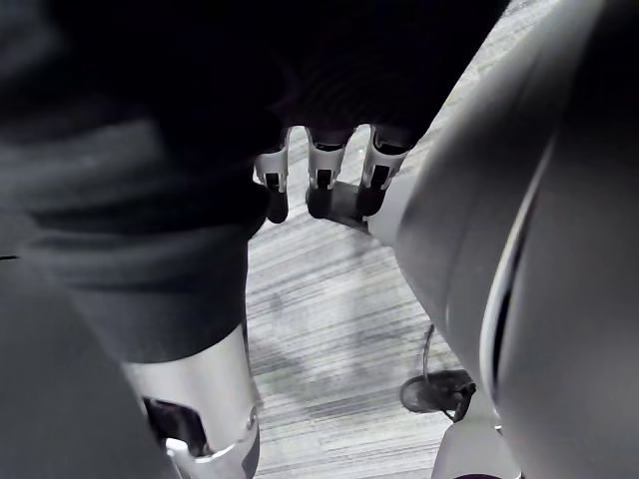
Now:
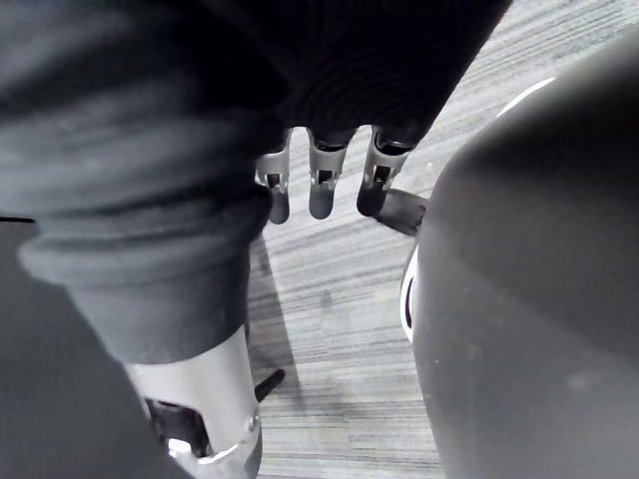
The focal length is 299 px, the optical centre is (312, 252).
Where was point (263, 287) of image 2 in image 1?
hidden
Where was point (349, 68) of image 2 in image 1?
on the gripper
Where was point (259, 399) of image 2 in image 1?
hidden
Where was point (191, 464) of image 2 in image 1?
on the gripper
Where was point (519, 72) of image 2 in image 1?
hidden
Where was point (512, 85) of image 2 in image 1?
hidden
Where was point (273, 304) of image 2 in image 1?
hidden
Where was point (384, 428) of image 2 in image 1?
[352, 424]
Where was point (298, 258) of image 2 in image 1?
hidden
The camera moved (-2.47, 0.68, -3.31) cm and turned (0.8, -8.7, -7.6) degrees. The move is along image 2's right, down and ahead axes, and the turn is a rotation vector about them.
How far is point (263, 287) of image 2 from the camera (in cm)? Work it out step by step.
In image 1: hidden, so can't triangulate
Depth by eye: about 68.9 cm
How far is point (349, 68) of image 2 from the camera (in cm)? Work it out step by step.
In image 1: it moves with the camera, so can't triangulate
Depth by eye: about 6.5 cm
